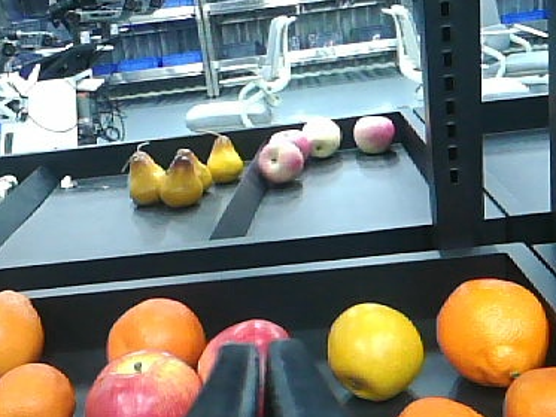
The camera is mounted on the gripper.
Depth of the spot at pixel x=115, y=191 from the viewer? Answer in millimetres. Answer in a sentence.

That's 1447 millimeters.

What is the depth value of the spot at pixel x=81, y=361? Answer in millimetres. Tell me briefly.

About 781 millimeters from the camera.

What's the range from the camera to the spot at pixel x=313, y=334? Answer in millimetres. Tell me briefly.

Approximately 780 millimeters.

